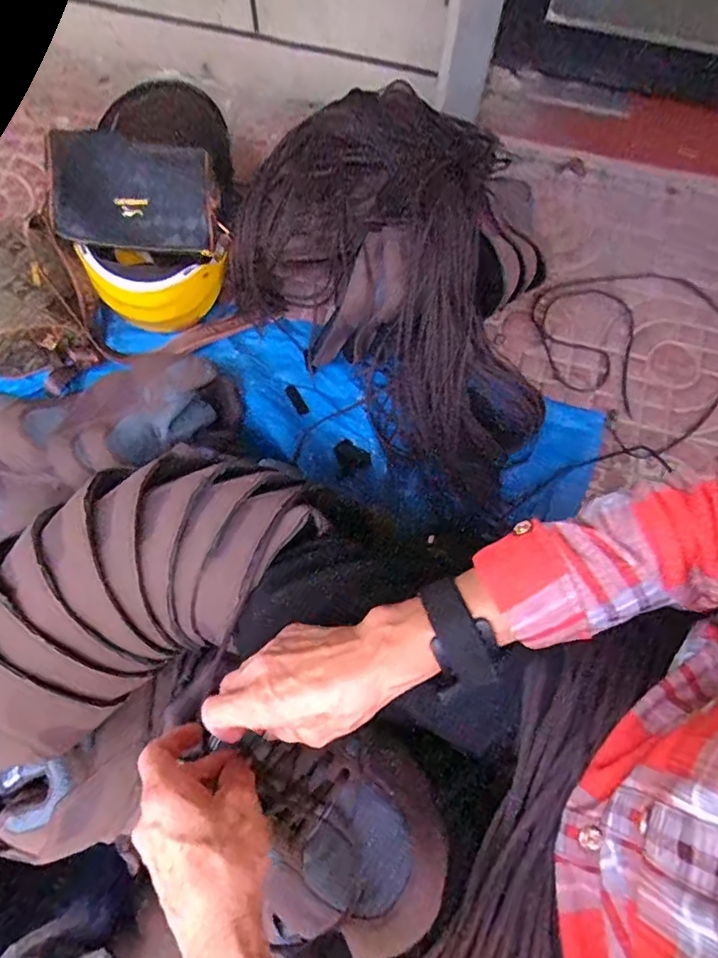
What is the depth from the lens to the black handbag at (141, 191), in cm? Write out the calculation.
Edges: (49, 191), (214, 191)
Actual size across the line of sight ≈ 23.0 cm
Apparent size = 214 − 49 = 165 px
Focal length ≈ 540 px
Depth = focal length × actual size / apparent size = 540 × 23.0 / 165 = 75.3 cm
